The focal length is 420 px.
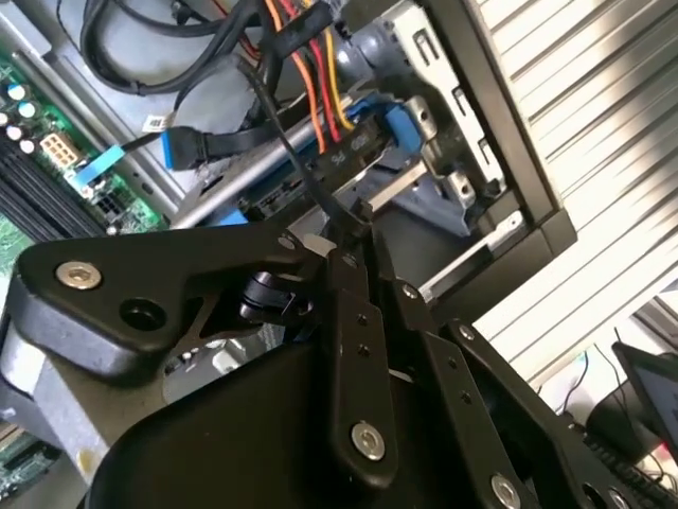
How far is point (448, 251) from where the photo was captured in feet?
0.630

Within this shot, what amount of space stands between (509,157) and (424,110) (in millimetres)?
38

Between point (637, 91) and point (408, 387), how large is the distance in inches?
16.25

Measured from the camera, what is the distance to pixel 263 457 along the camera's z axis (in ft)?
0.202

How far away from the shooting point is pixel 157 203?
0.950 ft

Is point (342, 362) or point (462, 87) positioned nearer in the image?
point (342, 362)

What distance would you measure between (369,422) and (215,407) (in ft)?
0.080

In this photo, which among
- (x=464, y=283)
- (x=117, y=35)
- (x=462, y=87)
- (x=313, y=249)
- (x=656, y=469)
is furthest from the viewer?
(x=656, y=469)

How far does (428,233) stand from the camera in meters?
0.235

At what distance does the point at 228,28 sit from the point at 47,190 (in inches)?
5.95

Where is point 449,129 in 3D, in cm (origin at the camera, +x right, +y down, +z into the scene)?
(4.3, -4.8, 16.2)

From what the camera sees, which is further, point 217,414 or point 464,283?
point 464,283

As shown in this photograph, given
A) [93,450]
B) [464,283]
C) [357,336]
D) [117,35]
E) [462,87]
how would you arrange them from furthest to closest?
[117,35]
[464,283]
[462,87]
[357,336]
[93,450]

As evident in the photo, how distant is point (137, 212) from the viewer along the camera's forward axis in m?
0.280

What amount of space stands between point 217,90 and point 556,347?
412 mm

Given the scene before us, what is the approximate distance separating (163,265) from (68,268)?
0.016 m

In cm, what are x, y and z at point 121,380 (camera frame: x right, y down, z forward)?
(-3.4, 2.0, 6.5)

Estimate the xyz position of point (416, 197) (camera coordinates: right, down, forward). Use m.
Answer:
(0.042, -0.030, 0.222)

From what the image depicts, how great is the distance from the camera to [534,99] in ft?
1.133

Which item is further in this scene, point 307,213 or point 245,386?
point 307,213

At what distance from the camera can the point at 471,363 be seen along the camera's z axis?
108 mm

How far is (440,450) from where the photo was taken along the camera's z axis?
0.074m

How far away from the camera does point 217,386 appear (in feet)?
0.227
